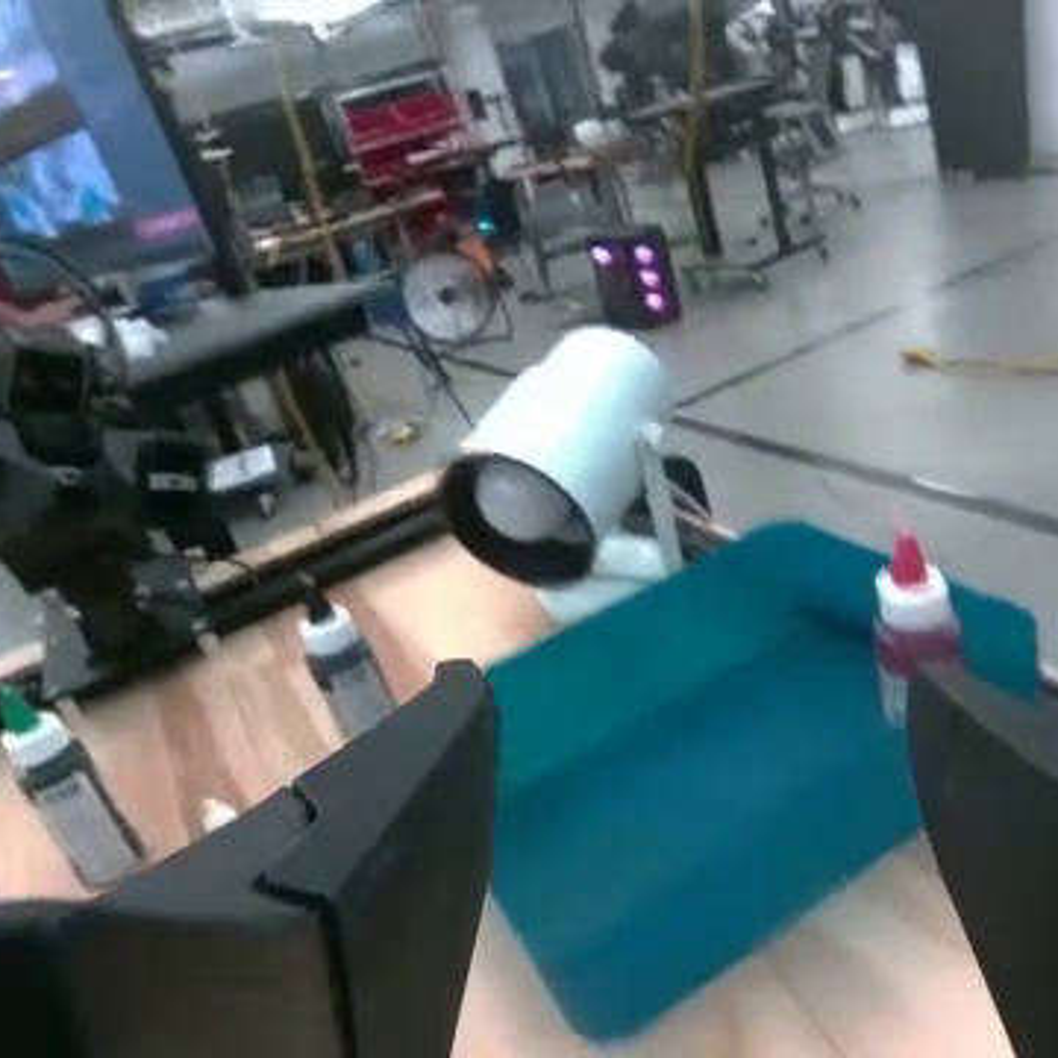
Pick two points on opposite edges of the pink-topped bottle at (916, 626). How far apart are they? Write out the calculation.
True span ≈ 3.2 cm
Opposite edges: (877, 630), (956, 624)
Apparent span = √((956 - 877)² + (630 - 624)²) = 79 px
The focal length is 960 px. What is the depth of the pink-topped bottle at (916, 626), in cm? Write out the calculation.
Depth = focal length × true span / apparent span = 960 × 3.2 / 79 = 38.9 cm
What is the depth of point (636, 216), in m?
4.802
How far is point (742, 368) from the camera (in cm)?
378.5
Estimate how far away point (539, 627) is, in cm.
65.0
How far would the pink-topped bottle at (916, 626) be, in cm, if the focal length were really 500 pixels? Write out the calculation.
Depth = focal length × true span / apparent span = 500 × 3.2 / 79 = 20.3 cm
